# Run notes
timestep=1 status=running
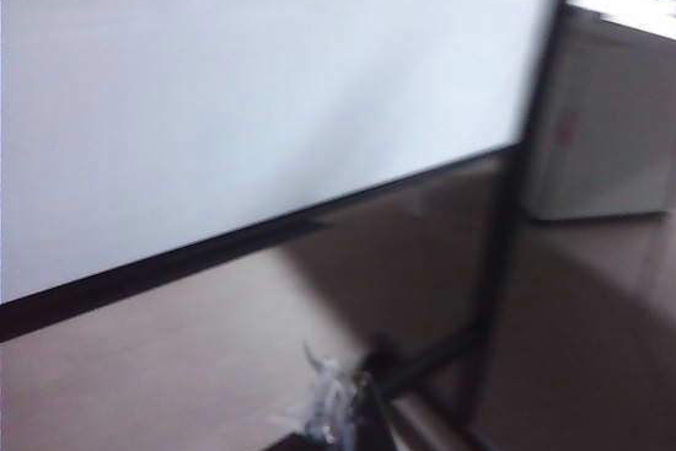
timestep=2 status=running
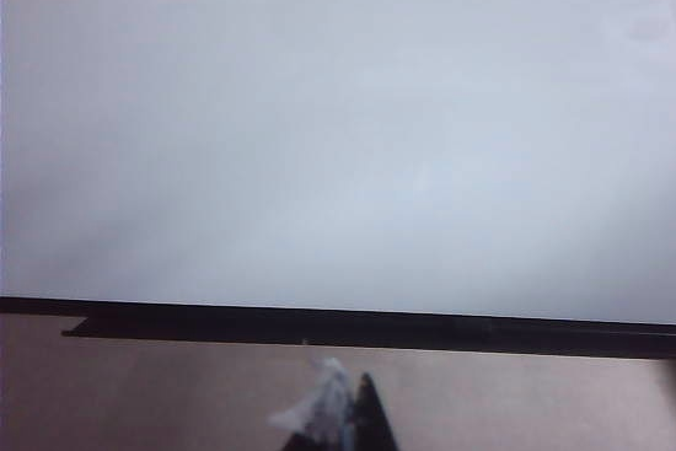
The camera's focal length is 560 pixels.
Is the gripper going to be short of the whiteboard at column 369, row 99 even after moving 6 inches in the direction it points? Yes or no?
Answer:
Yes
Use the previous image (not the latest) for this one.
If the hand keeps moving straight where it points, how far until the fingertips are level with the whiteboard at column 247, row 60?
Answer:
14.7 inches from the fingertips.
